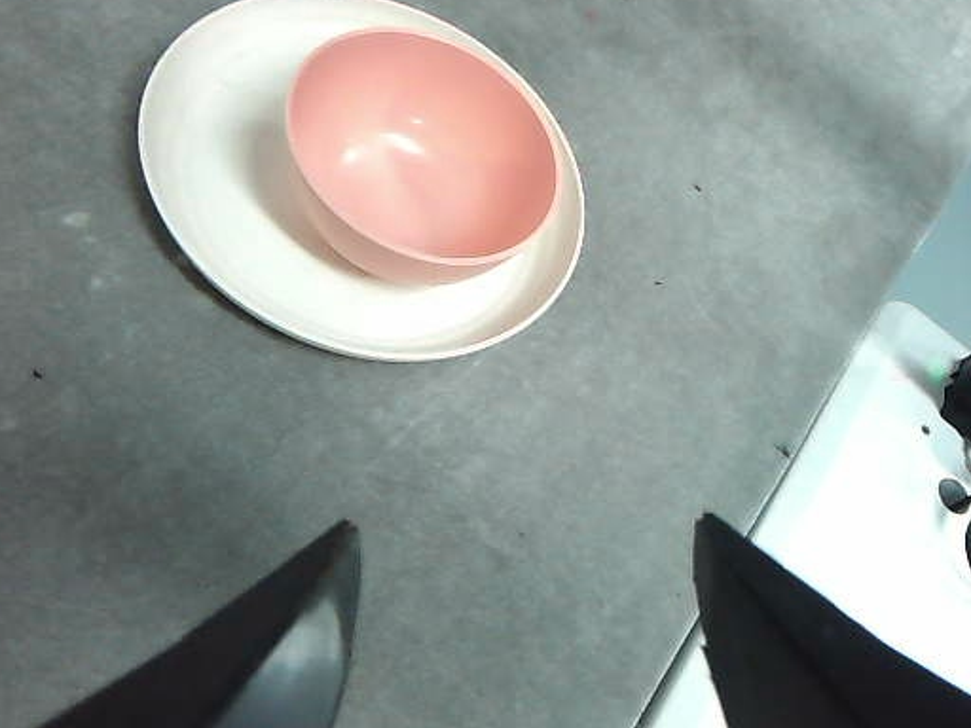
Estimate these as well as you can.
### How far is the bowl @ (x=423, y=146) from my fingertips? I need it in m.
0.326

